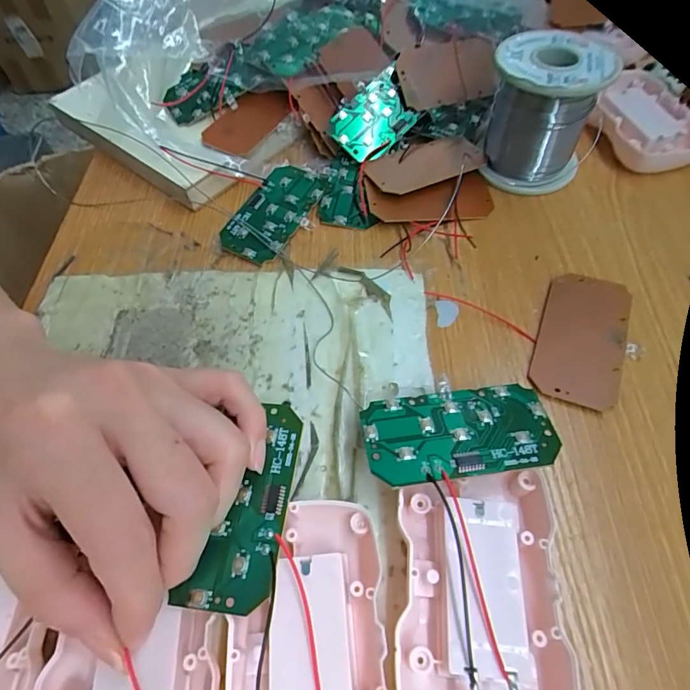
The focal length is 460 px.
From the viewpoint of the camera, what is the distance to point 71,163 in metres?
0.736

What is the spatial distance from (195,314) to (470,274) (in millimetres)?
147

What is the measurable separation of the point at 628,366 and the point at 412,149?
0.180 m

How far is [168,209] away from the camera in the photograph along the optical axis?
11.20 inches

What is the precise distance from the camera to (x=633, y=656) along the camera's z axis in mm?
152

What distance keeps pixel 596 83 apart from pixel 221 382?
0.762 ft

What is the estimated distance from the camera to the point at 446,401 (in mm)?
188

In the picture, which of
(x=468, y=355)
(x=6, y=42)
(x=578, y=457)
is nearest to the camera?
(x=578, y=457)

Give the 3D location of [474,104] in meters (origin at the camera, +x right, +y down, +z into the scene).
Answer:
(0.086, -0.160, 0.303)

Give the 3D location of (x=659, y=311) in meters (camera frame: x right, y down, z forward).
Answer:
(0.155, -0.016, 0.225)

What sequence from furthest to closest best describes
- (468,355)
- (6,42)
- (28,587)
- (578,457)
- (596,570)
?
(6,42), (468,355), (578,457), (596,570), (28,587)

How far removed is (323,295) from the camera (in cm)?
24.0

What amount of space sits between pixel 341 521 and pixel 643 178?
276mm

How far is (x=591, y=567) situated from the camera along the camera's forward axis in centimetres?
16.7

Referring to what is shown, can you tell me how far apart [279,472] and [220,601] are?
0.149 feet

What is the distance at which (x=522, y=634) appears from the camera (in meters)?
0.145

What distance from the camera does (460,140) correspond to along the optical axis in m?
0.293

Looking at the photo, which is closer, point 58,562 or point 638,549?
point 58,562

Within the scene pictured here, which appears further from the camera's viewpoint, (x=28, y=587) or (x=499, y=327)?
(x=499, y=327)

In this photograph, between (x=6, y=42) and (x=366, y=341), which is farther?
(x=6, y=42)

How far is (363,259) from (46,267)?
180 millimetres

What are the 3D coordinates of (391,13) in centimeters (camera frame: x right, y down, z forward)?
(3.1, -21.6, 29.8)

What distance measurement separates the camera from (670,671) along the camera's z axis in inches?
5.88
